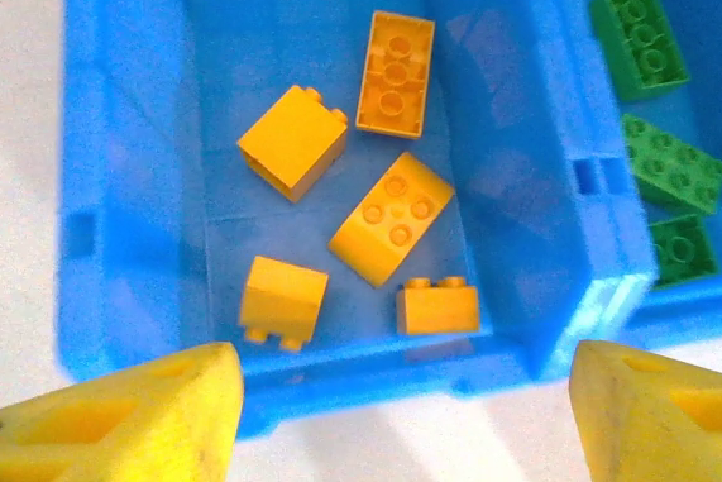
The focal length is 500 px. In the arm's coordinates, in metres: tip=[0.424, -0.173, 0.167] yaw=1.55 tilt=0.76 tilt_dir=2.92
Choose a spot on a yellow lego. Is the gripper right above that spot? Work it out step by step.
Yellow lego: at (401, 41)
Where the gripper would land: (349, 349)
Error right in the picture ≈ 0.021 m
Error up in the picture ≈ 0.148 m
Picture right, in the arm's axes = (cos(yaw), sin(yaw)) = (cos(1.55), sin(1.55)) = (0.021, 1.000)
Picture up, in the arm's axes = (-sin(yaw), cos(yaw)) = (-1.000, 0.021)
Move = error right × picture right + error up × picture up = 0.021 × (0.021, 1.000) + 0.148 × (-1.000, 0.021) = (-0.148, 0.024) m
New position = tip + move = (0.424, -0.173) + (-0.148, 0.024) = (0.276, -0.149) m
Distance to move = √((-0.148)² + 0.024²) = 0.150 m
Lined up (within 0.02 m)? 0.150 ≥ 0.02, so no
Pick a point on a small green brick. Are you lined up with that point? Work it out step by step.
Small green brick: at (688, 259)
Where the gripper would land: (349, 349)
Error right in the picture ≈ 0.164 m
Error up in the picture ≈ 0.039 m
Picture right, in the arm's axes = (cos(yaw), sin(yaw)) = (cos(1.55), sin(1.55)) = (0.021, 1.000)
Picture up, in the arm's axes = (-sin(yaw), cos(yaw)) = (-1.000, 0.021)
Move = error right × picture right + error up × picture up = 0.164 × (0.021, 1.000) + 0.039 × (-1.000, 0.021) = (-0.036, 0.165) m
New position = tip + move = (0.424, -0.173) + (-0.036, 0.165) = (0.388, -0.008) m
Distance to move = √((-0.036)² + 0.165²) = 0.169 m
Lined up (within 0.02 m)? 0.169 ≥ 0.02, so no
